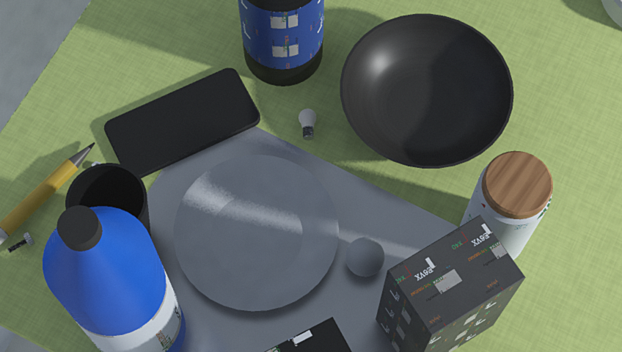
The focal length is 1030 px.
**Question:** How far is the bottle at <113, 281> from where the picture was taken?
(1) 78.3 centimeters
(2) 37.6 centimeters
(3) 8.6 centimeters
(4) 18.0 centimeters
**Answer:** (1)

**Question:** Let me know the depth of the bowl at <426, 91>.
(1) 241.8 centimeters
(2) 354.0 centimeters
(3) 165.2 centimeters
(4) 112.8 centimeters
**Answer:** (4)

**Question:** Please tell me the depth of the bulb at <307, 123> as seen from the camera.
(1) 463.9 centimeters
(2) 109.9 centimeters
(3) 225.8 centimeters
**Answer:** (2)

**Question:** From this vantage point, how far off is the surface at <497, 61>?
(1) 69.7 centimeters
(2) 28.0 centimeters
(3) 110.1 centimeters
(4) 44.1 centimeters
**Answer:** (3)

